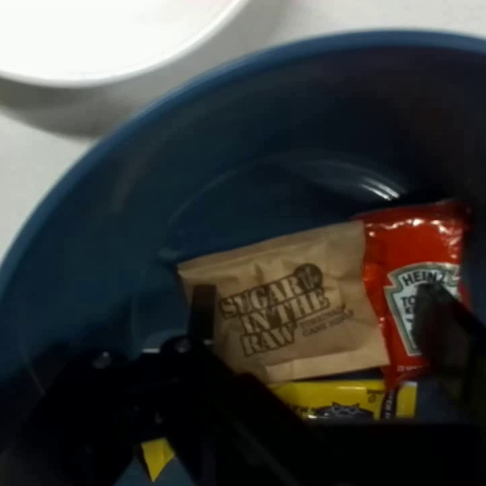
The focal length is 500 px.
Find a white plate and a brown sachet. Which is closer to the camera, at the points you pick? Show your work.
White plate: at (53, 42), depth: about 13.1 cm
Brown sachet: at (296, 325), depth: about 15.4 cm
Compare the depths: 13.1 < 15.4
Answer: white plate
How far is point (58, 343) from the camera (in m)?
0.133
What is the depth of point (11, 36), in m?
0.129
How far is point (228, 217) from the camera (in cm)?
15.7
